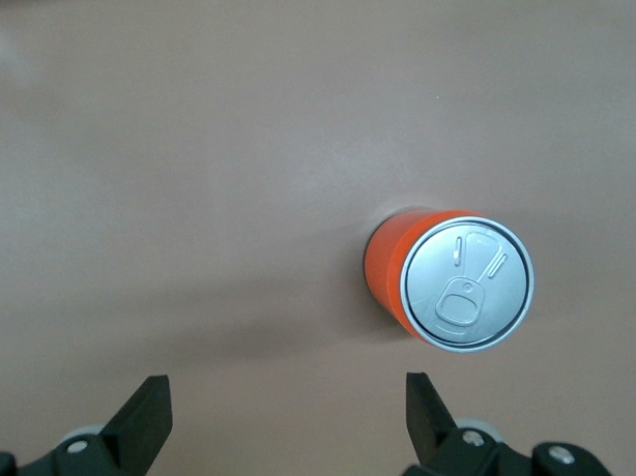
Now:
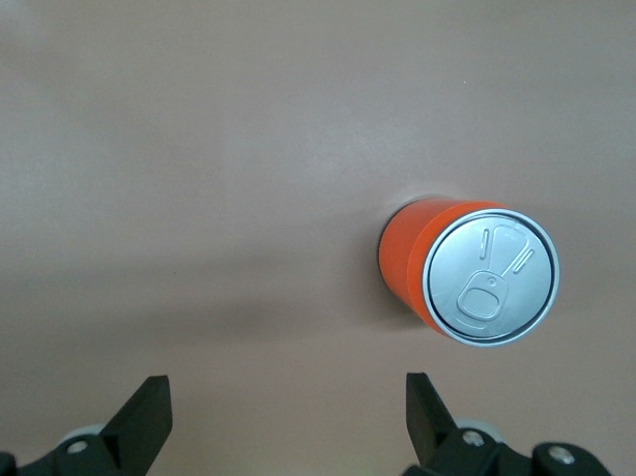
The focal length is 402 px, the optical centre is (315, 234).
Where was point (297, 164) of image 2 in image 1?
[281, 184]
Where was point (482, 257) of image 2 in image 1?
[456, 264]
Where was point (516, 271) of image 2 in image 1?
[491, 276]
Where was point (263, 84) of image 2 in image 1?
[244, 110]
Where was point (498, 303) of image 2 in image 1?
[476, 308]
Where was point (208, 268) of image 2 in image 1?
[200, 289]
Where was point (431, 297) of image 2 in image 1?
[410, 306]
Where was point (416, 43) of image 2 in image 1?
[389, 63]
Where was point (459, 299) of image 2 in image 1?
[437, 306]
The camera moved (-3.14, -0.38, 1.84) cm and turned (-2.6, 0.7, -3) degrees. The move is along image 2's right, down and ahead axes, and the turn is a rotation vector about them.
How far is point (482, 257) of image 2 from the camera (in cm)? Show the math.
Same point in image 1: (456, 264)
Lens distortion: small
Without the rotation = (456, 264) rotated by (2.6, -0.7, 3) degrees = (449, 253)
Shift in x = 449 - 482 = -33 px
Pixels from centre = 449 - 315 = 134 px
Depth = (focal length * move right - pixels from centre * move ahead) / shift = (402 * (-3.14) - 134 * 1.84) / (-33) = (-1262.28 - 246.56) / (-33) = -1508.84 / (-33) = 45.7 cm
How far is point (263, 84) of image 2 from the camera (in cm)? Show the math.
Same point in image 1: (244, 110)
Lens distortion: small
Without the rotation = (244, 110) rotated by (2.6, -0.7, 3) degrees = (245, 86)
Shift in x = 245 - 263 = -18 px
Pixels from centre = 245 - 315 = -70 px
Depth = (focal length * move right - pixels from centre * move ahead) / shift = (402 * (-3.14) - (-70) * 1.84) / (-18) = (-1262.28 - (-128.8)) / (-18) = -1133.48 / (-18) = 63.0 cm
